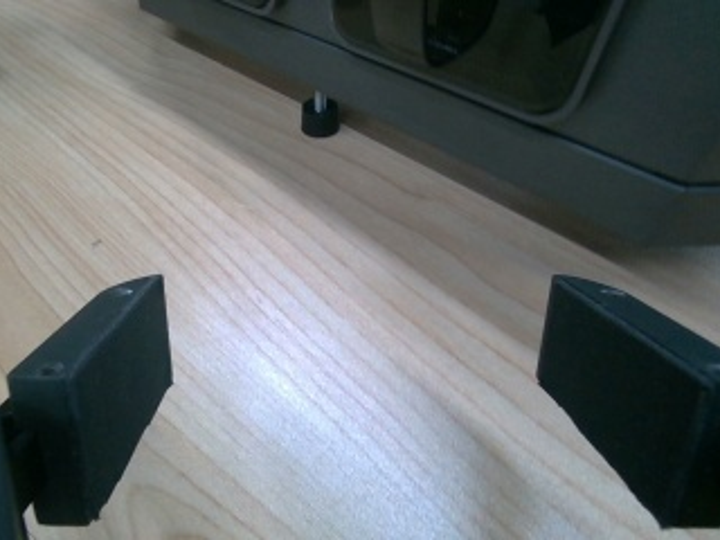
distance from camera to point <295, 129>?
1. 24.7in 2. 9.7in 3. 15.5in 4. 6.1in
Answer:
2
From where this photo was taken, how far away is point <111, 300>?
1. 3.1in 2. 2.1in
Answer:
1
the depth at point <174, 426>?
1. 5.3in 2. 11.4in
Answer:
1
